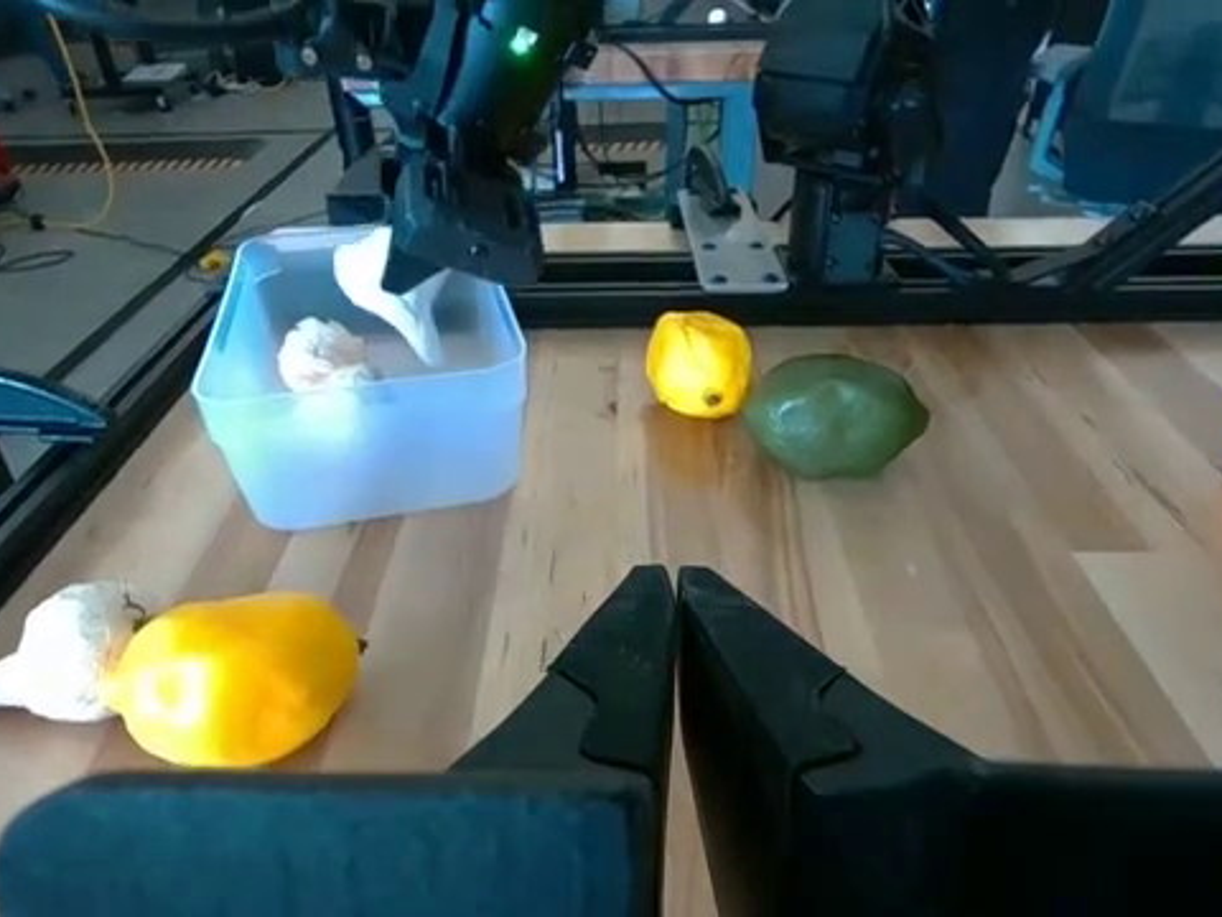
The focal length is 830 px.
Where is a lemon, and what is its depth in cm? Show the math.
Location: (227, 683)
Edges: (103, 680), (355, 680)
Span in pixels = 355 − 103 = 252 px
Actual span ≈ 7.0 cm
Distance from the camera = focal length × actual span / span in pixels = 830 × 7.0 / 252 = 23.1 cm
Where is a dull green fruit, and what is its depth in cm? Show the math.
Location: (838, 416)
Edges: (782, 362), (884, 464)
Span in pixels = √((884 − 782)² + (464 − 362)²) = 144 px
Actual span ≈ 6.1 cm
Distance from the camera = focal length × actual span / span in pixels = 830 × 6.1 / 144 = 35.2 cm
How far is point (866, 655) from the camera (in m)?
0.278
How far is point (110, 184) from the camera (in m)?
3.691
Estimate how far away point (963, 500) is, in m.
0.346
